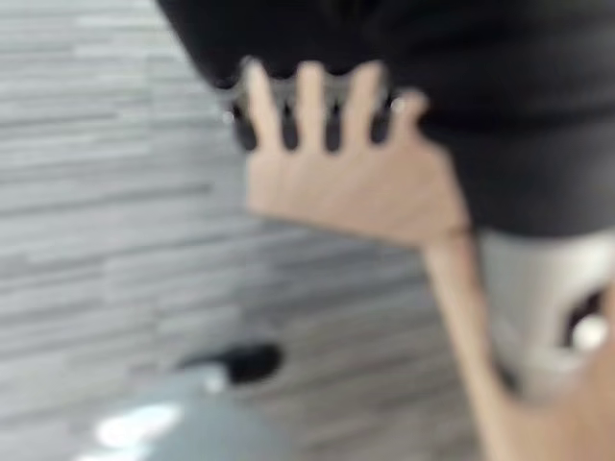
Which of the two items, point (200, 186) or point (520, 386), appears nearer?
point (520, 386)

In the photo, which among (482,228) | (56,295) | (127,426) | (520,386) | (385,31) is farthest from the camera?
(56,295)

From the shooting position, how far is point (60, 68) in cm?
59.1

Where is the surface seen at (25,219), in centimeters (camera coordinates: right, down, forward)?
(-46.3, -4.7, 48.2)

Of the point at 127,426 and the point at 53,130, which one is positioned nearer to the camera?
the point at 127,426

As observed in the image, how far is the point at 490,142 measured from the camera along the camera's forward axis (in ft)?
0.21

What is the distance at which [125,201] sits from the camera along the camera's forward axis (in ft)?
1.69

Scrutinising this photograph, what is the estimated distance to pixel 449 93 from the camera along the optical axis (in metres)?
0.07

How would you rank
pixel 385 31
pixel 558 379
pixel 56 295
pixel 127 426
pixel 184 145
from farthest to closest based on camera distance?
pixel 184 145, pixel 56 295, pixel 127 426, pixel 558 379, pixel 385 31

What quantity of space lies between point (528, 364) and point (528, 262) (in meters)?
0.06

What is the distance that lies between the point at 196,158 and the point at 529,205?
0.58 meters

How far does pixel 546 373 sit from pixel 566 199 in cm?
7.8

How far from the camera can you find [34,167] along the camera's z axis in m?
0.51

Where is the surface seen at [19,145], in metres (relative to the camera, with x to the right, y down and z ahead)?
(-0.516, -0.181, 0.523)

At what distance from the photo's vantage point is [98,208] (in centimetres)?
50.4

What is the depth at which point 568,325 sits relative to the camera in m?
0.10

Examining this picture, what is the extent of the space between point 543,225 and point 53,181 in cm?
67.0

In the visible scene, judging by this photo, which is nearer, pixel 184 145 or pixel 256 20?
pixel 256 20

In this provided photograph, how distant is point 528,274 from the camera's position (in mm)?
85

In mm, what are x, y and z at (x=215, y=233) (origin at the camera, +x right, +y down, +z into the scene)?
(-170, -26, 518)

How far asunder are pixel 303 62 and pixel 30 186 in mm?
631

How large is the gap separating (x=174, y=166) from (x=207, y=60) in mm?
528

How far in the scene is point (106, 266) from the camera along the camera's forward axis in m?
0.48
